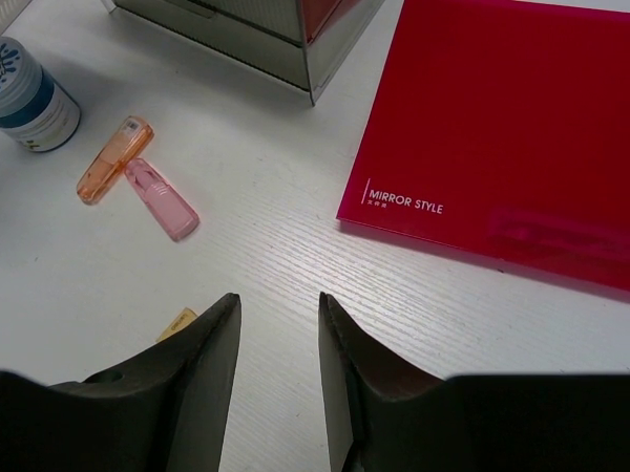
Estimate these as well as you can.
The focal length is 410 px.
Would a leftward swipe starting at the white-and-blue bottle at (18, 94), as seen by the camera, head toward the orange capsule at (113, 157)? no
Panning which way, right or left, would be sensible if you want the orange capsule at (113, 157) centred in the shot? left
